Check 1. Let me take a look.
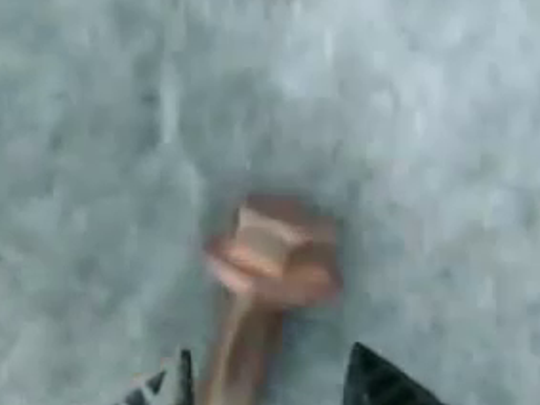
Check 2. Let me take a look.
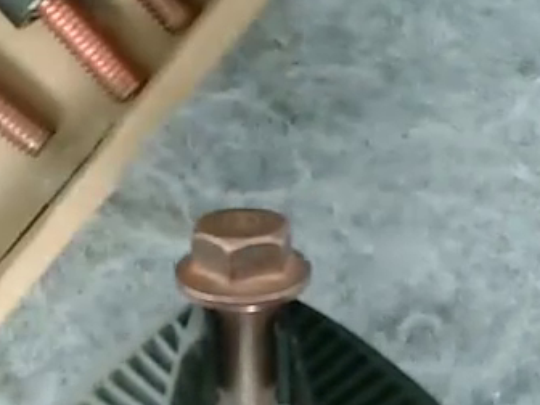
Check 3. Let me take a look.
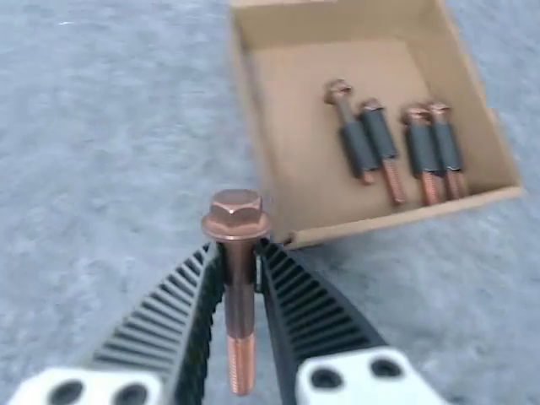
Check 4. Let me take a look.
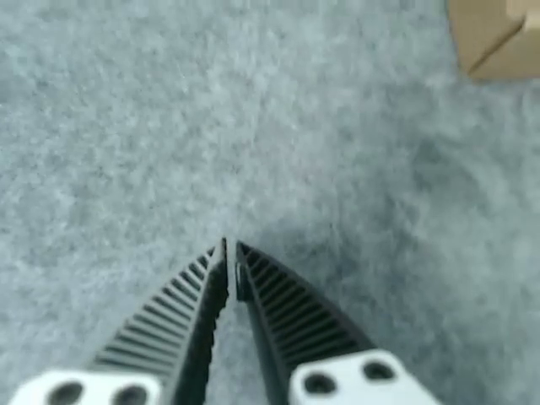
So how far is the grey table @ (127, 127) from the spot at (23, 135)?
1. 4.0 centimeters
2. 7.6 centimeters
1
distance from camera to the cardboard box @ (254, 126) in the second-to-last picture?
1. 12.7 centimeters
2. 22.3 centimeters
2
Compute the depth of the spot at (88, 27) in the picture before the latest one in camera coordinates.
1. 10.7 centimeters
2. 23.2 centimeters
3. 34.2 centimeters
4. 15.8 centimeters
2
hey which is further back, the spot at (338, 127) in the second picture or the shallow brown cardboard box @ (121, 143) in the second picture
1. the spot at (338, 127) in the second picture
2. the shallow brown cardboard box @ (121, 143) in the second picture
1
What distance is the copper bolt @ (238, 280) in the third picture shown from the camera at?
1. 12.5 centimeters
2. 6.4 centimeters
1
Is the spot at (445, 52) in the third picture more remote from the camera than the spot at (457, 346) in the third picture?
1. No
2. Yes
2
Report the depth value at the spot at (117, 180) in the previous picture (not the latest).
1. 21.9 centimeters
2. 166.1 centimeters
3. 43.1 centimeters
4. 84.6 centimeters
1
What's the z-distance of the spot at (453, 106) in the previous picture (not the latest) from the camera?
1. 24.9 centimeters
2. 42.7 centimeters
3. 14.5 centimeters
1
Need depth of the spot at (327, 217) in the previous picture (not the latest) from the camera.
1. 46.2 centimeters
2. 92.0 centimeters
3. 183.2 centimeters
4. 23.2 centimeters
4
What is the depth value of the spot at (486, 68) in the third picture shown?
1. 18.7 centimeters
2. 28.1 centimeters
2
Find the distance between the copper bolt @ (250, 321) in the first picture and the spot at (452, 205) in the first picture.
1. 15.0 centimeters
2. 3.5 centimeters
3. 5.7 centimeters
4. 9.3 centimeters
2
